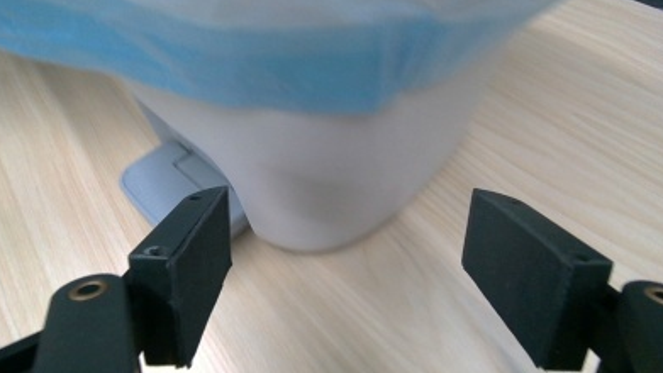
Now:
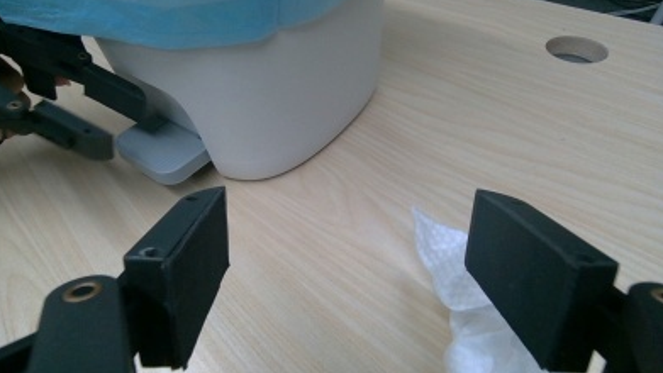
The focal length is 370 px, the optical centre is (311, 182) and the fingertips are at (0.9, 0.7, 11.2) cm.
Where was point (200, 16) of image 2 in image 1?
[280, 72]
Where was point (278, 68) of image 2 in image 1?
[374, 138]
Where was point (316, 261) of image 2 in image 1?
out of view
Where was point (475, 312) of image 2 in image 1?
out of view
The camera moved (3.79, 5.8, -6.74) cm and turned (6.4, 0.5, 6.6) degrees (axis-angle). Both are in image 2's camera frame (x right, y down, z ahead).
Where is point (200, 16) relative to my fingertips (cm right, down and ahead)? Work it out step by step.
Match in image 1: (280, 72)
Lens distortion: small
Without the rotation = (280, 72) rotated by (-6.4, -0.5, -6.6) degrees = (268, 120)
Parallax in y = 120 − 16 = 104 px
Pixels from centre = 120 − 182 = -62 px
Depth = (focal length × move down − pixels from centre × move ahead) ÷ parallax = (370 × 5.8 − (-62) × (-6.74)) ÷ 104 = (2146 − 417.88) ÷ 104 = 1728.12 ÷ 104 = 16.6 cm
Right of the camera ≈ -5.0 cm
Down from the camera ≈ -7.6 cm
From the fingertips = (right, down, depth) − fingertips = (-5.0, -7.6, 16.6) − (0.9, 0.7, 11.2) = (-5.9, -8.3, 5.4) cm
Between the fingers? no
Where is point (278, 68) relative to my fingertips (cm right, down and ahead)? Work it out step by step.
Match in image 1: (374, 138)
Lens distortion: small
Without the rotation = (374, 138) rotated by (-6.4, -0.5, -6.6) degrees = (367, 173)
Parallax in y = 173 − 68 = 105 px
Pixels from centre = 173 − 182 = -9 px
Depth = (focal length × move down − pixels from centre × move ahead) ÷ parallax = (370 × 5.8 − (-9) × (-6.74)) ÷ 105 = (2146 − 60.66) ÷ 105 = 2085.34 ÷ 105 = 19.9 cm
Right of the camera = (x − centre x) × depth ÷ focal length = (278 − 311) × 19.9 ÷ 370 = -1.8 cm
Down from the camera = (y − centre y) × depth ÷ focal length = (68 − 182) × 19.9 ÷ 370 = -6.1 cm
From the fingertips = (right, down, depth) − fingertips = (-1.8, -6.1, 19.9) − (0.9, 0.7, 11.2) = (-2.7, -6.8, 8.7) cm
Between the fingers? no
